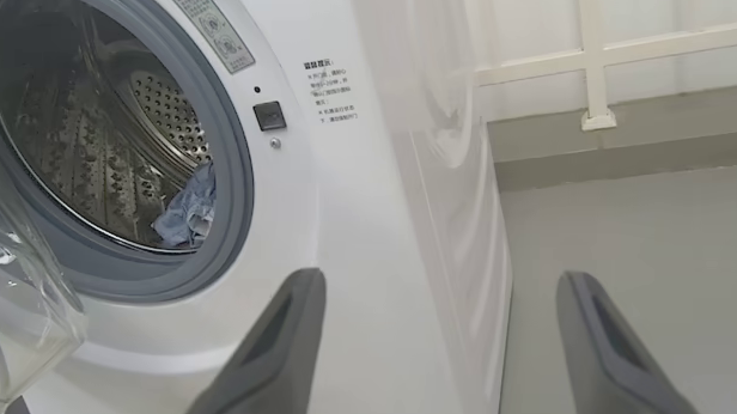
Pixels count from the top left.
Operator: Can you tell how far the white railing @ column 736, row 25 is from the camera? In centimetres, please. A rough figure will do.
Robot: 117 centimetres
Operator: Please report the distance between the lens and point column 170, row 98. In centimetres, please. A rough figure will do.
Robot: 93 centimetres
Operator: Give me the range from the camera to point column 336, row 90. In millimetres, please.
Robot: 433 millimetres
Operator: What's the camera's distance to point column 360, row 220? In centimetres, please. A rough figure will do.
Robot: 48 centimetres
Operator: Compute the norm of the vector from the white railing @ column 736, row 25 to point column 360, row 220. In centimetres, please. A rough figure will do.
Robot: 110 centimetres
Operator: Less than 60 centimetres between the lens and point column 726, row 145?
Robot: no
